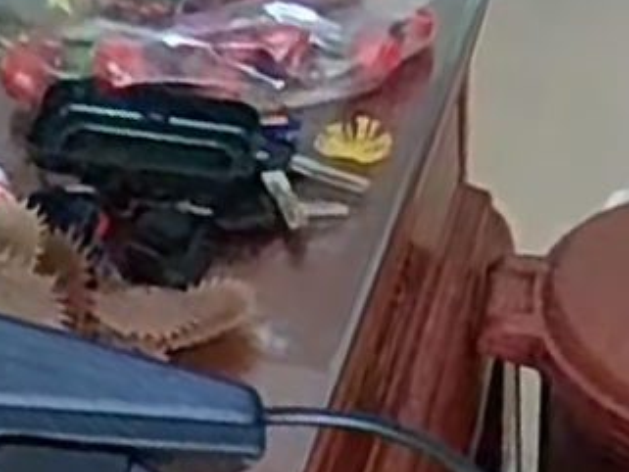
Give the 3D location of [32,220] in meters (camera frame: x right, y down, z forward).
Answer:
(-0.120, -0.006, 0.566)

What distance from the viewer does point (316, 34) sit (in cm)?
67.4

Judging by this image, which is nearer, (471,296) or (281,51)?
(281,51)

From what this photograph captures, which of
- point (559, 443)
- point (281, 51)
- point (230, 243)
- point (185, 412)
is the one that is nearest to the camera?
point (185, 412)

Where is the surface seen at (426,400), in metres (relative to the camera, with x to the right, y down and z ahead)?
(0.068, 0.101, 0.856)

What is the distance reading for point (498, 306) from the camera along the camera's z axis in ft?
2.973

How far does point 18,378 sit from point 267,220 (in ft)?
1.265

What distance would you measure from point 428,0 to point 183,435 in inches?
20.85

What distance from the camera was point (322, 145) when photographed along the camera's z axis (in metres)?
0.679

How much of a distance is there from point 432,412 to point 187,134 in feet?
0.959

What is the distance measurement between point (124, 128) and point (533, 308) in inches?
13.33

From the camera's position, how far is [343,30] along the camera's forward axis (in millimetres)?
673

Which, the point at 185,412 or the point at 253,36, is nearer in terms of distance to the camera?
the point at 185,412

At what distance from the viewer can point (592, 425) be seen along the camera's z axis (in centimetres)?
84.2

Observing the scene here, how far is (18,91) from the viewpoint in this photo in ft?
2.351

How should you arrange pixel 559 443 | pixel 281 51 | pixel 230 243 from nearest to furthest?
pixel 230 243 < pixel 281 51 < pixel 559 443

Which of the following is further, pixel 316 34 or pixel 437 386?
pixel 437 386

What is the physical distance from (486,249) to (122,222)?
1.309 ft

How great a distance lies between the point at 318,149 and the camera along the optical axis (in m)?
0.677

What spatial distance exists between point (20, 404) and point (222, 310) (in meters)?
0.314

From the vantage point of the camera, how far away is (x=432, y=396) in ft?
2.820

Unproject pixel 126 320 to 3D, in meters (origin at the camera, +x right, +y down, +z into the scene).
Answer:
(-0.078, 0.035, 0.559)

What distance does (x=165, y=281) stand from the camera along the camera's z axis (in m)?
0.606
